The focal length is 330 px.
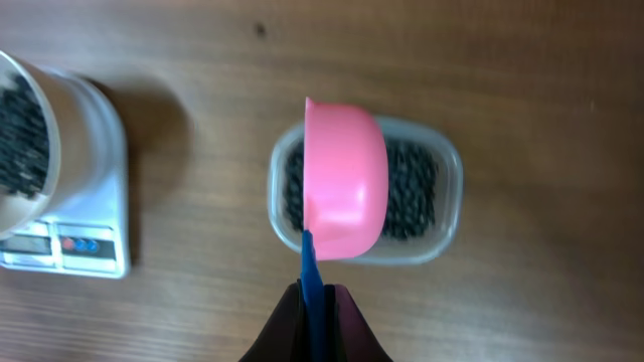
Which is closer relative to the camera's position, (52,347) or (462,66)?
(462,66)

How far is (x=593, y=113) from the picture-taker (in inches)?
12.58

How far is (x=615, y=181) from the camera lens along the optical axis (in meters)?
0.325

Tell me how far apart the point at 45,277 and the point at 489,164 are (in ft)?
1.705

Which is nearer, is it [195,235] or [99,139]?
[99,139]

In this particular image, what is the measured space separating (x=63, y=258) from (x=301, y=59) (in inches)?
13.43

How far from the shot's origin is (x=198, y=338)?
38.0 cm

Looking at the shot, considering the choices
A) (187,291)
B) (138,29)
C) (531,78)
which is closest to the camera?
(531,78)

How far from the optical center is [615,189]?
0.326 meters

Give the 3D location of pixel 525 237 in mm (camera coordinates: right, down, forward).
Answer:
(217, 60, 339)

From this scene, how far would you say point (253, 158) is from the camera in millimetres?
349

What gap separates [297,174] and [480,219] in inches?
7.86

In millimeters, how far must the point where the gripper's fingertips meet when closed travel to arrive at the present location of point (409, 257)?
201

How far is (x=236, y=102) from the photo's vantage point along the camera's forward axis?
0.343 metres

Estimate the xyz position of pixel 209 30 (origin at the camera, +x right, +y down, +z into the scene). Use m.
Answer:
(-0.113, -0.155, 0.336)

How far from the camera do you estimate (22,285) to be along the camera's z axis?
15.28 inches

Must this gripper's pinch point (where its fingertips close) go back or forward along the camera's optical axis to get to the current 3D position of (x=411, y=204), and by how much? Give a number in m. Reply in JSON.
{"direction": "forward", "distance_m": 0.201}

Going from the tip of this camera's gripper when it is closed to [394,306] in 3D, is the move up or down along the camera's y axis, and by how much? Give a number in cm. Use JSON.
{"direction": "down", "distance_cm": 10.4}

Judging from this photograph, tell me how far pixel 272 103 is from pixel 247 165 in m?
0.071

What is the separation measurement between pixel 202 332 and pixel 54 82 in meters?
0.297

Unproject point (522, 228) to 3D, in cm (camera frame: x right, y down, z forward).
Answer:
(21.3, 5.1, 33.8)

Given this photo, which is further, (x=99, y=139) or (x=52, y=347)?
(x=52, y=347)

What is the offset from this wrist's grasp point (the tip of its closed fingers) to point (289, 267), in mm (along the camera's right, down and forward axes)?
(-32, 62, 266)

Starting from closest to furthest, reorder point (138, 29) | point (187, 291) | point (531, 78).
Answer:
point (531, 78) → point (138, 29) → point (187, 291)

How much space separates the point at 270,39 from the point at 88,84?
0.635ft

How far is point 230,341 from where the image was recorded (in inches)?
14.87

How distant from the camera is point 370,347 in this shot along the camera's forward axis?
0.198 ft
